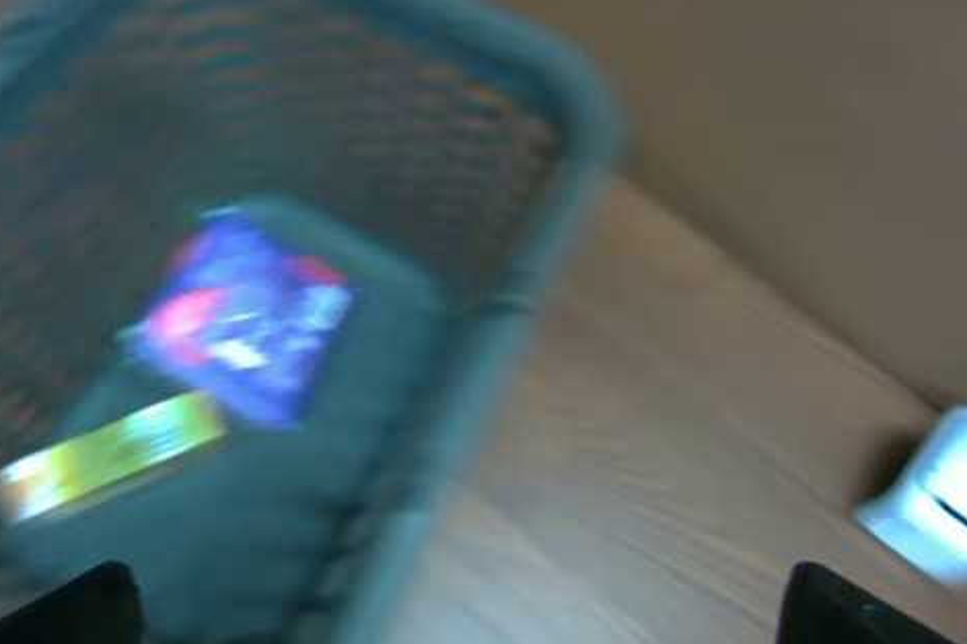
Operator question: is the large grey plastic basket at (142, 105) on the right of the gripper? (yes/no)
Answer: no
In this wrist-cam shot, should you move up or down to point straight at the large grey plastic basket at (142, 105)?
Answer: Up, in the camera frame.
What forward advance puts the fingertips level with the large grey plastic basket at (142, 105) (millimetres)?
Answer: Estimated 390 mm.
